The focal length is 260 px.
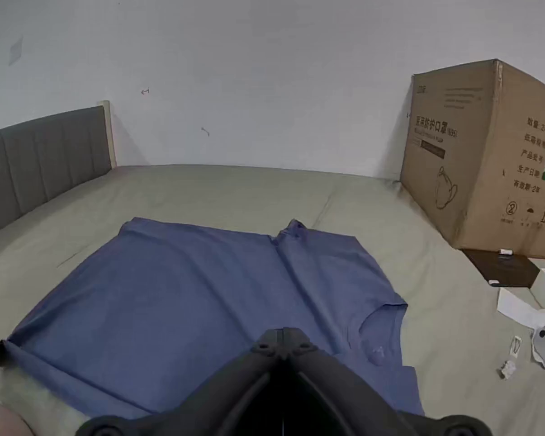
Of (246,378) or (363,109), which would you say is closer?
(246,378)

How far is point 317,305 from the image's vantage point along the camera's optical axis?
1.246ft

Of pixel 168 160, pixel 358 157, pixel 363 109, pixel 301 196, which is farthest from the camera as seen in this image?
pixel 168 160

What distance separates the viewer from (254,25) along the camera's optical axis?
918 millimetres

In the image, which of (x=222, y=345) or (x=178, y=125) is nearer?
(x=222, y=345)

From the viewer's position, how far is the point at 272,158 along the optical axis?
1.167 m

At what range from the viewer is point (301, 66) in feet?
3.200

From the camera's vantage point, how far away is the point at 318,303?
38.5 cm

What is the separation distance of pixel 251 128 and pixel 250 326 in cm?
95.9

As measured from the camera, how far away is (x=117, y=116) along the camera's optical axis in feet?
3.872

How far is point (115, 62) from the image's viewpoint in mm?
1047

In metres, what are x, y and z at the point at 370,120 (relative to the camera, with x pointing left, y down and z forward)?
(-0.428, -0.431, 1.028)

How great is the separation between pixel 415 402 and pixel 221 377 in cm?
30.3

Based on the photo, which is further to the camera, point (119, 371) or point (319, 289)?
point (319, 289)

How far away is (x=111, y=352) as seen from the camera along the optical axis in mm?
285

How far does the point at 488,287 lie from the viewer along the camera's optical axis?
41.6 centimetres

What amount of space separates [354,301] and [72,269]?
582mm

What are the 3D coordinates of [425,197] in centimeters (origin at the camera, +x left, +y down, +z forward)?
(-53.7, -7.5, 79.9)

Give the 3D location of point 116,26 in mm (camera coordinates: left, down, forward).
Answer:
(834, -1025, 953)

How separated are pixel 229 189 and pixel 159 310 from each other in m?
0.576

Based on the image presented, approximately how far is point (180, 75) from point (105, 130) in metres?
0.516

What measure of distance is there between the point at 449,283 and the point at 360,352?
0.283 meters

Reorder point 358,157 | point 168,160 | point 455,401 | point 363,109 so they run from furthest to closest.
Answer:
point 168,160
point 358,157
point 363,109
point 455,401
